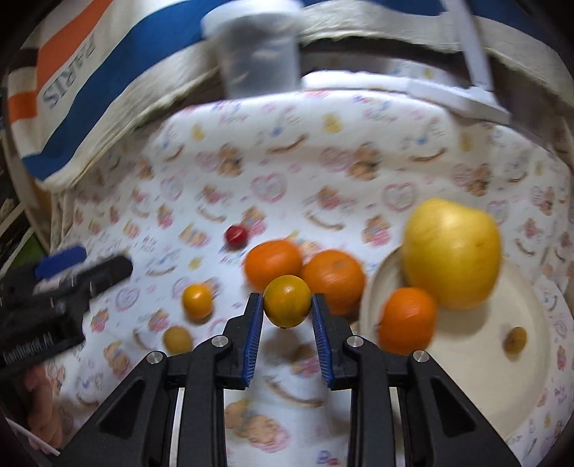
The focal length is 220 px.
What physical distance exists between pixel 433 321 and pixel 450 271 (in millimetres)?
32

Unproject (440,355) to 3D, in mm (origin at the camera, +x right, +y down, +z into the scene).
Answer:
(112, 82, 116)

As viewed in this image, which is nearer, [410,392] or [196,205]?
[410,392]

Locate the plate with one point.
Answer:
[530,359]

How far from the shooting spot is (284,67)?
16.3 centimetres

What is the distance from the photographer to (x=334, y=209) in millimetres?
218

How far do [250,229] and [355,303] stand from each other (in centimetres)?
14.5

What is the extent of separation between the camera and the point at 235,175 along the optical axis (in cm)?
22.0

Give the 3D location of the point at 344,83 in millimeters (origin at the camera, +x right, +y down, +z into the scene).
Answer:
(58, -162, 177)

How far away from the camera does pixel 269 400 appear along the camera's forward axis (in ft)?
0.380

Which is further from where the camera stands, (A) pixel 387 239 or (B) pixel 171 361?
(A) pixel 387 239

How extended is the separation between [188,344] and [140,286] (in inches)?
4.52

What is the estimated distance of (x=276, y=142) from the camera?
0.188 meters

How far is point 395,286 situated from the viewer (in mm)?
165

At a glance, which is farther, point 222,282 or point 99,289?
point 222,282

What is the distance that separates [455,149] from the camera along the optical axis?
5.83 inches

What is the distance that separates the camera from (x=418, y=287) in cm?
12.9

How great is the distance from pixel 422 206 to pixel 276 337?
0.468 ft
